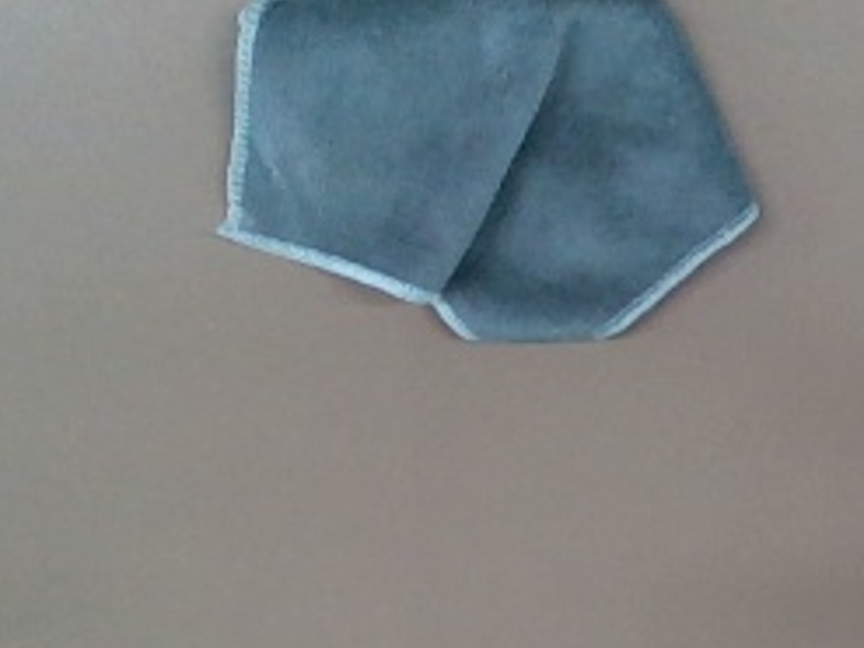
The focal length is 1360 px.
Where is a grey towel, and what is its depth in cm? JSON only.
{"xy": [480, 131], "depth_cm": 53.9}
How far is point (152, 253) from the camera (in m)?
0.563
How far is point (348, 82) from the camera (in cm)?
53.4
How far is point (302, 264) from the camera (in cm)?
56.6
